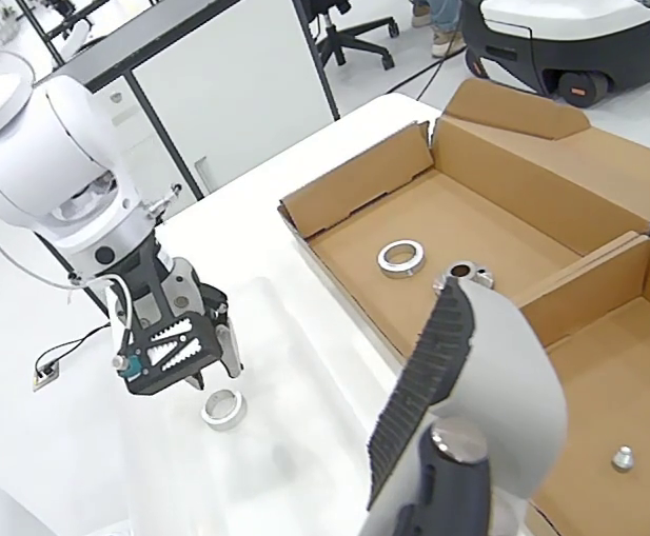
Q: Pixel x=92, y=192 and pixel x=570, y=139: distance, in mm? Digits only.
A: 716
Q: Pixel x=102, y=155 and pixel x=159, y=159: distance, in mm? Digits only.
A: 772
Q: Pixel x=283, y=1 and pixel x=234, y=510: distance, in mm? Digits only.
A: 938
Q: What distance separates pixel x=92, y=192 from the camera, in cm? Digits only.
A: 35
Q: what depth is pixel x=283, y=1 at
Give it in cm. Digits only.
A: 102
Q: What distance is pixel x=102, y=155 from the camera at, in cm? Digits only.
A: 34
